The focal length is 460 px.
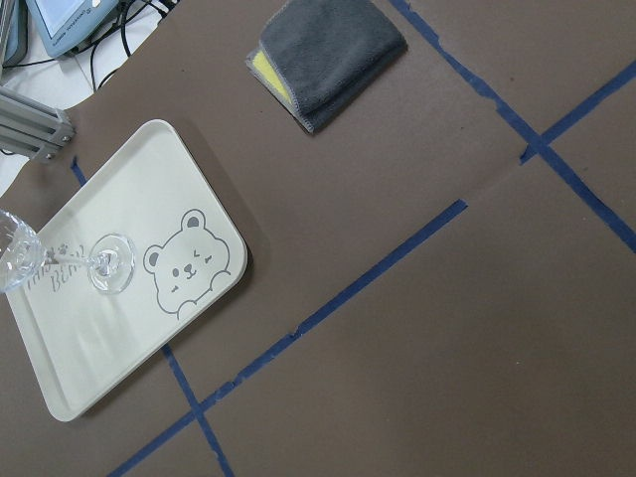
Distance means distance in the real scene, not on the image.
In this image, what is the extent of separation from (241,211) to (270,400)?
0.186 m

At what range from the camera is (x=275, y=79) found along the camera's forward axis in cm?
46.4

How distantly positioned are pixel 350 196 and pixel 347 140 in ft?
0.178

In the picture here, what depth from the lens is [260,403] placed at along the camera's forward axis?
429mm

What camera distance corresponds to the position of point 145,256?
0.507 meters

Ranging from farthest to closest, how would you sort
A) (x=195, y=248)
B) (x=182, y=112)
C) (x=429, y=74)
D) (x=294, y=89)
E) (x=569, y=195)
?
(x=182, y=112) > (x=195, y=248) > (x=294, y=89) > (x=429, y=74) > (x=569, y=195)

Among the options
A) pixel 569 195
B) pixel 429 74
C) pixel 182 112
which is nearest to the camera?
pixel 569 195

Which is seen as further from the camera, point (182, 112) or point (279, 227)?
point (182, 112)

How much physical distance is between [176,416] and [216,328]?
99 millimetres

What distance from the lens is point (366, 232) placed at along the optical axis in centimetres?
41.2

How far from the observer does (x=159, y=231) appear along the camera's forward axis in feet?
1.656

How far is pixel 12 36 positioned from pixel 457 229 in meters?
0.844

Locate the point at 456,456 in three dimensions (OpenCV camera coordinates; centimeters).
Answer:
(10.7, 17.0, 35.6)

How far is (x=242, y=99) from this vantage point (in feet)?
1.600

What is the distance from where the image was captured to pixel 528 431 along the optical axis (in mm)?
339

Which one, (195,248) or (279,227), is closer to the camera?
(279,227)

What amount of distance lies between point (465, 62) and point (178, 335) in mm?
381

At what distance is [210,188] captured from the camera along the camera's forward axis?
0.480m

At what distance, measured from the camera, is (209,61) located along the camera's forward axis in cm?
51.5

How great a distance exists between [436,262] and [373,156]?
0.113 metres

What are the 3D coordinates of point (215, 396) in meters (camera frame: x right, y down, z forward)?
(-0.102, 0.155, 0.449)

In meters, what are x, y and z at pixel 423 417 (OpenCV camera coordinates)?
(0.084, 0.146, 0.370)
